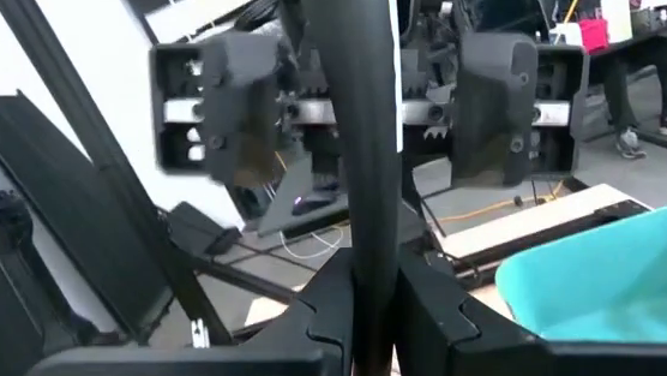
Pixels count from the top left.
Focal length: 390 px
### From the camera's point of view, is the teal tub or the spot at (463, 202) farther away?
the spot at (463, 202)

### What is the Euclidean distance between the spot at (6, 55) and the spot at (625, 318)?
140.8 inches

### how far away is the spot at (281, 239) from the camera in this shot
43.4 inches

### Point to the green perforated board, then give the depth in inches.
not in this picture

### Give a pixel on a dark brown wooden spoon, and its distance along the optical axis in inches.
dark brown wooden spoon not found

